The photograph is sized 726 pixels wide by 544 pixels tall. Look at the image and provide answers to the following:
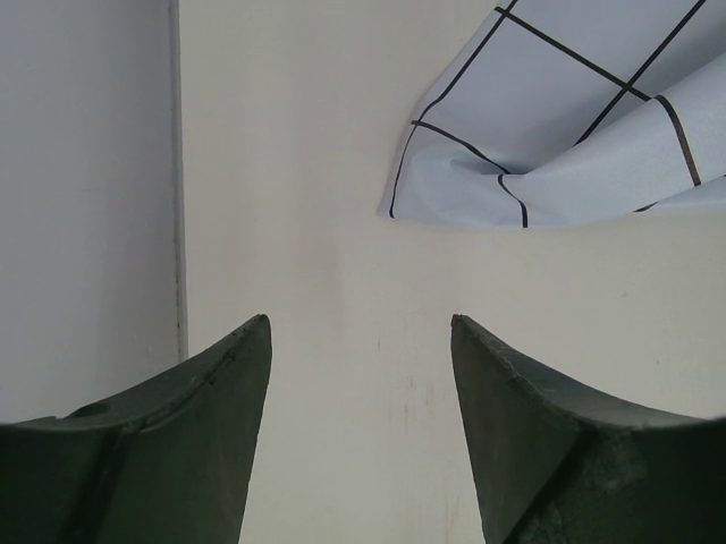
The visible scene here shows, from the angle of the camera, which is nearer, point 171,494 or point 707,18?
point 171,494

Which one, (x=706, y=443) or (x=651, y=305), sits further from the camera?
(x=651, y=305)

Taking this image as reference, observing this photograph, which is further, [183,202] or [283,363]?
[183,202]

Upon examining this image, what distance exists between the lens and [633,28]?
230 millimetres

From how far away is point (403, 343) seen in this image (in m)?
0.289

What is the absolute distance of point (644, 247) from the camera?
228 mm

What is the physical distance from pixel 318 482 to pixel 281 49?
0.324 m

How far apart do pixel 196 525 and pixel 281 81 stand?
0.318 metres

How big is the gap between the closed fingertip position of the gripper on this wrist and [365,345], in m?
0.155

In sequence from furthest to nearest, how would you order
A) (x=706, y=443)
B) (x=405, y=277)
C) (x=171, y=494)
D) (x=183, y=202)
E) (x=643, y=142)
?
(x=183, y=202) > (x=405, y=277) > (x=643, y=142) > (x=171, y=494) > (x=706, y=443)

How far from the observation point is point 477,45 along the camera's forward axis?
0.267 metres

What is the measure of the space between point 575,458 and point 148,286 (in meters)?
0.431

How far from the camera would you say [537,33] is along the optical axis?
0.251m

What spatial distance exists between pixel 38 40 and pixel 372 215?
298 millimetres

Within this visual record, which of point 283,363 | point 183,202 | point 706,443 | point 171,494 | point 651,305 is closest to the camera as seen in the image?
point 706,443

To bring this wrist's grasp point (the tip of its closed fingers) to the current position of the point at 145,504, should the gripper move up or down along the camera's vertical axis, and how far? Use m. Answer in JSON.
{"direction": "down", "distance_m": 0.017}

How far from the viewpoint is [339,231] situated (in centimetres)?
31.1

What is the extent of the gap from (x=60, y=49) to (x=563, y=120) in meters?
0.386

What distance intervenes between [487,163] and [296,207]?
0.140m

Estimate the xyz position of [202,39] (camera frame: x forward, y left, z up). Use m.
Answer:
(0.372, 0.139, 0.199)

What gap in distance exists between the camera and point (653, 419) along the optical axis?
63mm

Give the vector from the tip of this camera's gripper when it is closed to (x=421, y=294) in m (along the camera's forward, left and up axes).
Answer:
(0.134, -0.037, 0.005)

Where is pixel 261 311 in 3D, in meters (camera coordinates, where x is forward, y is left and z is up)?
(0.342, 0.081, -0.030)

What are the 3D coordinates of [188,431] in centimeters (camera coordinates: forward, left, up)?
(8.0, 3.3, -2.9)

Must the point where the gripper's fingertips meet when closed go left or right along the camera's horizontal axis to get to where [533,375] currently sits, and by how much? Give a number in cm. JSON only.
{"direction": "right", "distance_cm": 3.7}

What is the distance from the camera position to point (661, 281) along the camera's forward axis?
224 mm

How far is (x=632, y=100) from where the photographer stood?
0.230m
